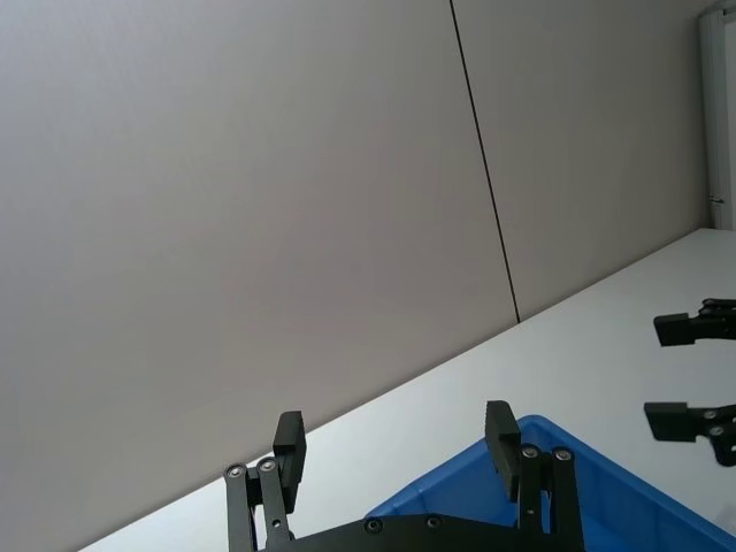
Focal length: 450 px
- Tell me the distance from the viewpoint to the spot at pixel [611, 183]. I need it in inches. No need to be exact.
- 28 inches.
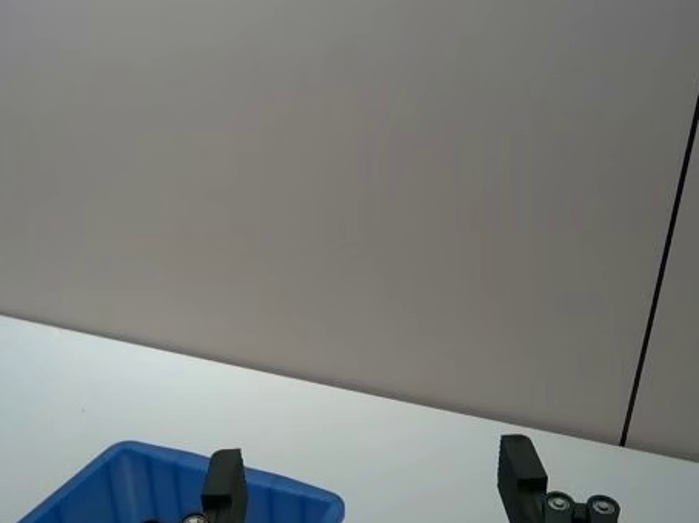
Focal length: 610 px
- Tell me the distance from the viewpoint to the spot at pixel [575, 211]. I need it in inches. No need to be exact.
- 20 inches.
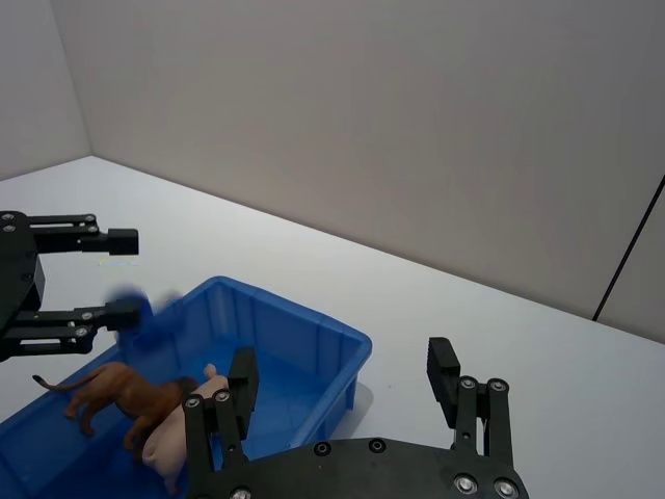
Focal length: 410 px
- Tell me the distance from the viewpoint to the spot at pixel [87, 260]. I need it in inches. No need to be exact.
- 22 inches.
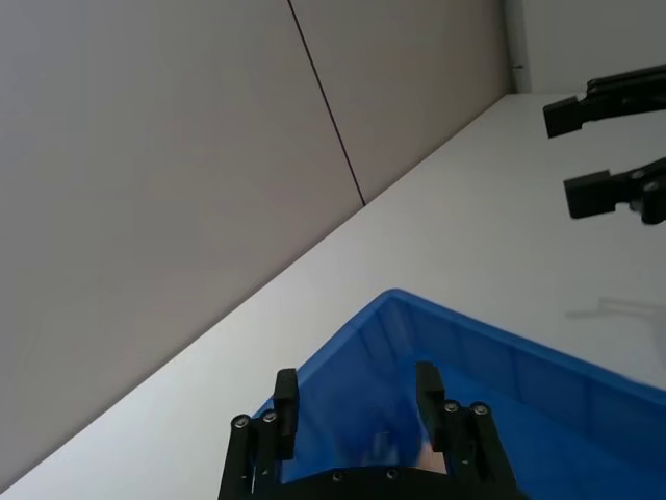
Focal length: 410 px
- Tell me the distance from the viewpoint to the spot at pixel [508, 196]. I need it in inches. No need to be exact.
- 21 inches.
